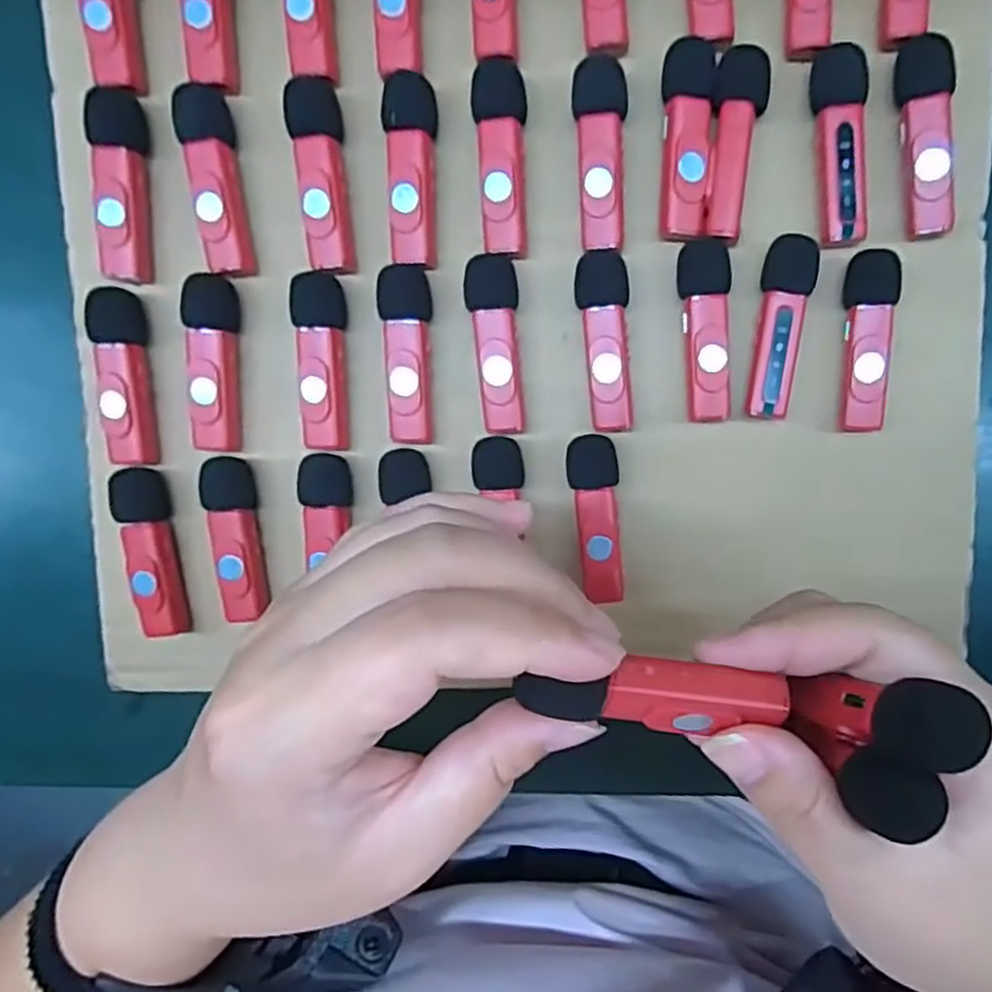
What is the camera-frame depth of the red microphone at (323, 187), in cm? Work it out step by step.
Opposite edges: (306, 76), (338, 272)
True span across the view ≈ 7.3 cm
Span in the image = √((338 − 306)² + (272 − 76)²) = 199 px
Focal length ≈ 740 px
Depth = focal length × true span / span in the image = 740 × 7.3 / 199 = 27.1 cm
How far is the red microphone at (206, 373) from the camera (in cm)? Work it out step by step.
Opposite edges: (210, 274), (211, 452)
True span across the view ≈ 6.8 cm
Span in the image = √((211 − 210)² + (452 − 274)²) = 178 px
Depth = focal length × true span / span in the image = 740 × 6.8 / 178 = 28.3 cm
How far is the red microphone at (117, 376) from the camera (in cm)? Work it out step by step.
Opposite edges: (111, 287), (134, 466)
True span across the view ≈ 6.9 cm
Span in the image = √((134 − 111)² + (466 − 287)²) = 180 px
Depth = focal length × true span / span in the image = 740 × 6.9 / 180 = 28.4 cm
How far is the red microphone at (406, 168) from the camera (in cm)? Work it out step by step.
Opposite edges: (408, 71), (408, 265)
True span across the view ≈ 7.1 cm
Span in the image = 265 − 71 = 194 px
Depth = focal length × true span / span in the image = 740 × 7.1 / 194 = 27.1 cm
